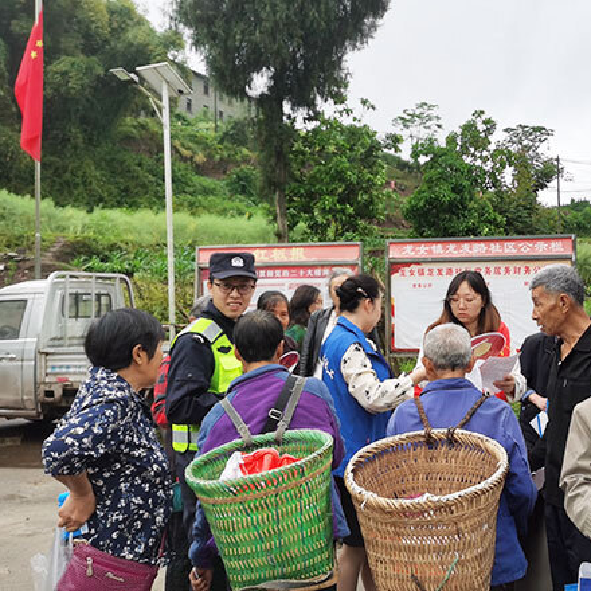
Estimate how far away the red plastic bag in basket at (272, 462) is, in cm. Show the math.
Edge pixels: (241, 472), (297, 458)
Physical span ≈ 18.4 cm
Span in the image = √((297 − 241)² + (472 − 458)²) = 58 px
Focal length ≈ 620 px
Distance = focal length × physical span ÷ span in the image = 620 × 18.4 ÷ 58 = 196.7 cm
